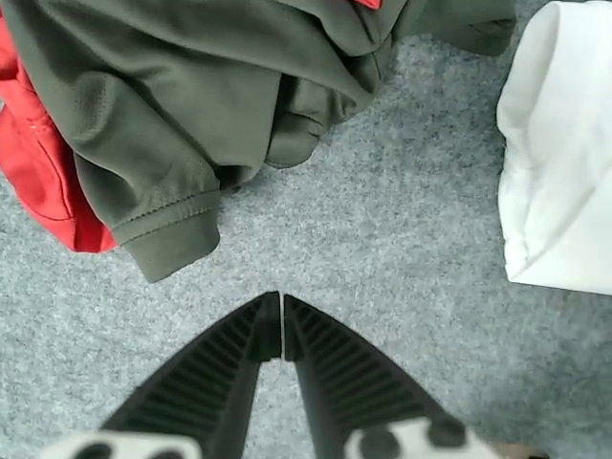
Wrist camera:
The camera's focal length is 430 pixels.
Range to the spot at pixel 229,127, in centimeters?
Roughly 17.7 cm
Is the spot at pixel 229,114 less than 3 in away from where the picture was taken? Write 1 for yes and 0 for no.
0
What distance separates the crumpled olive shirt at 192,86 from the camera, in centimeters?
Roughly 17.1 cm
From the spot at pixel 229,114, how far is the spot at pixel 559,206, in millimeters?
Roughly 155 mm
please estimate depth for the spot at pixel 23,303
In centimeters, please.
Roughly 26.6 cm
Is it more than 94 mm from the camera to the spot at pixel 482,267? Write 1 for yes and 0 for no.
1
